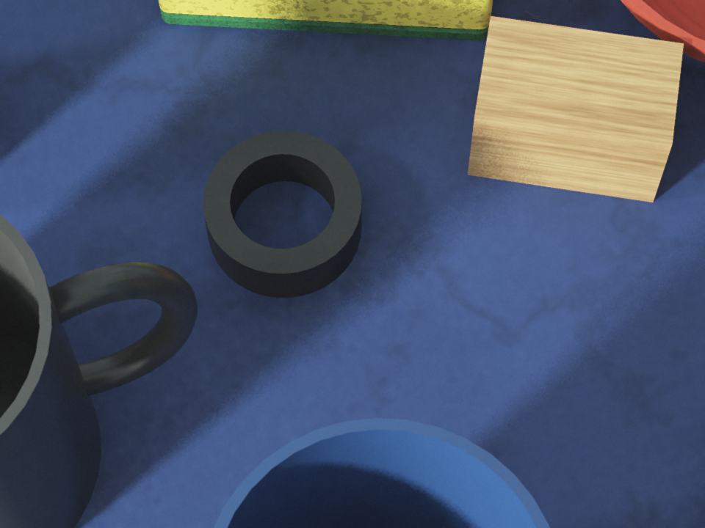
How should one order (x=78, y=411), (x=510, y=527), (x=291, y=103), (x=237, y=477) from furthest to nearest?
(x=291, y=103), (x=237, y=477), (x=78, y=411), (x=510, y=527)

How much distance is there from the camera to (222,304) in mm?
589

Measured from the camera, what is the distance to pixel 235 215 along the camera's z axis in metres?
0.60

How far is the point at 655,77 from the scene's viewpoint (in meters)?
0.57

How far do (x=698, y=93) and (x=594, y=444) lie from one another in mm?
126

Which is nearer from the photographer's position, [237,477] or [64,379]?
[64,379]

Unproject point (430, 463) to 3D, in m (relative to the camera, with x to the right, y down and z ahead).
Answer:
(0.020, 0.050, 0.482)

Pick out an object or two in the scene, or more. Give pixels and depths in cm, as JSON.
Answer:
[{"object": "mug", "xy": [61, 387], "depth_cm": 49.6}]

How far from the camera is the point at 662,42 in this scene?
580mm

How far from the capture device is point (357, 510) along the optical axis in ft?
1.67

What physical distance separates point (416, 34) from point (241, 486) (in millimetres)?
211

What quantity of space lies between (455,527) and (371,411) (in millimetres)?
78

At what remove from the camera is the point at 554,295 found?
59.0 cm

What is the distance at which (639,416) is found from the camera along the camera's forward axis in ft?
1.88

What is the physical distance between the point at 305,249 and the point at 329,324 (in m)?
0.03

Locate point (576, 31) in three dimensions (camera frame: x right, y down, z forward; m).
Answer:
(0.068, -0.071, 0.581)

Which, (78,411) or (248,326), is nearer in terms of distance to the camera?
(78,411)

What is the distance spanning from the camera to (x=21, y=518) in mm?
519
